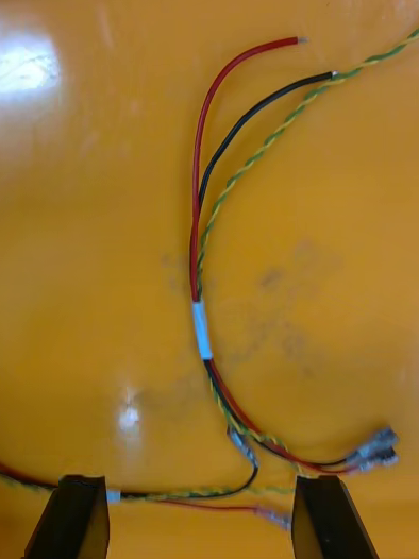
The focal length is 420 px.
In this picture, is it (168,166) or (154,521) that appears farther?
(154,521)

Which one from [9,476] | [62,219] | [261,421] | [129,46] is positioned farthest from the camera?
[9,476]

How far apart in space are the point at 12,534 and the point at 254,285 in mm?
186

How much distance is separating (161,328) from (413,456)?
4.68 inches

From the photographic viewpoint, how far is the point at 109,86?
12.9 centimetres

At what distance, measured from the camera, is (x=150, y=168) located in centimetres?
13.8

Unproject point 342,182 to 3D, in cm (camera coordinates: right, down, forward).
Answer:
(4.3, -3.1, 13.6)

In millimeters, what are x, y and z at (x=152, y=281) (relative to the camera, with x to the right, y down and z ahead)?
(-21, 1, 153)

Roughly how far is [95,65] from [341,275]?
10.5 cm

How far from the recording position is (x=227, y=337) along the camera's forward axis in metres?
0.159

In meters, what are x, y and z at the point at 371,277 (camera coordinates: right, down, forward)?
(0.056, -0.001, 0.147)

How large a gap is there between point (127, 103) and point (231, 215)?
0.158ft

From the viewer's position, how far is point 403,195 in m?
0.136

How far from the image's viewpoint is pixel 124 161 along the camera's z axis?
0.137 meters

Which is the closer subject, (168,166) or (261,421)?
(168,166)

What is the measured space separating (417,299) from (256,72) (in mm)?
94

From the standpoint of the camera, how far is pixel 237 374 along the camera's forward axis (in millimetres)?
165

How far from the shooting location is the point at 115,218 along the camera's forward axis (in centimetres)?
14.5

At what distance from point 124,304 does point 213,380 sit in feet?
0.150

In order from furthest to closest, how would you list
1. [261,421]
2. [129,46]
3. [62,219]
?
[261,421] > [62,219] > [129,46]

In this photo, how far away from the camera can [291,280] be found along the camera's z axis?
5.87 inches

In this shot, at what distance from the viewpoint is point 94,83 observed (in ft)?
0.423
